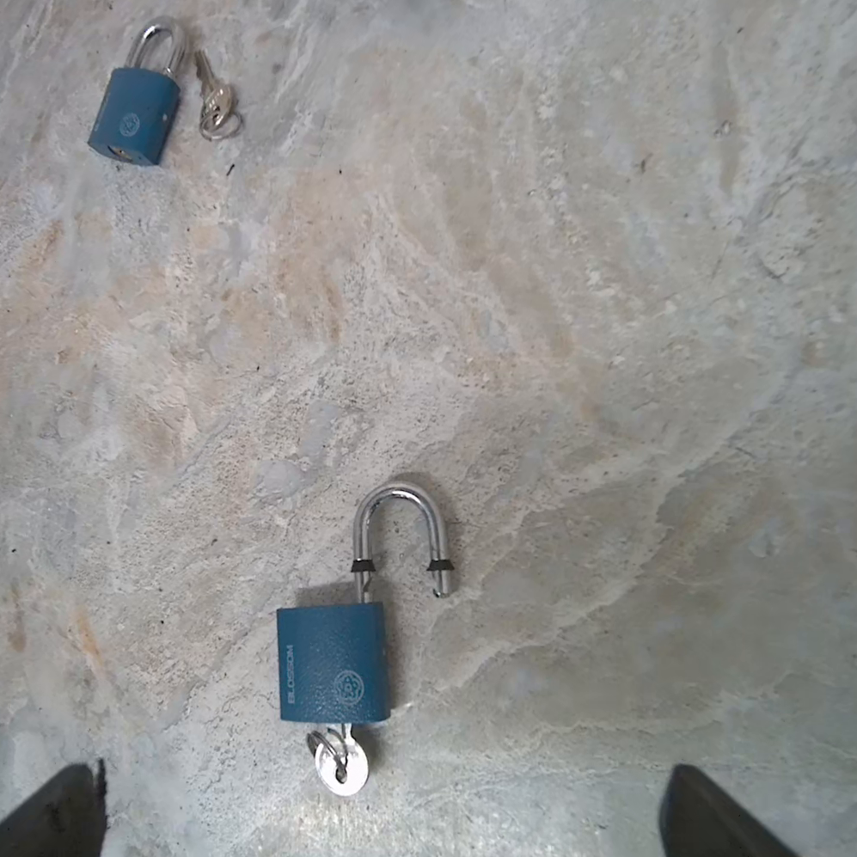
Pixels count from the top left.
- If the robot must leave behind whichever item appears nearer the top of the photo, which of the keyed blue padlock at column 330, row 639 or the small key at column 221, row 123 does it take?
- the keyed blue padlock
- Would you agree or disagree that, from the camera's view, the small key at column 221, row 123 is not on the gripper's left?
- disagree
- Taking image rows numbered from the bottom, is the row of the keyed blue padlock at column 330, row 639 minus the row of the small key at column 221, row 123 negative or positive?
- negative
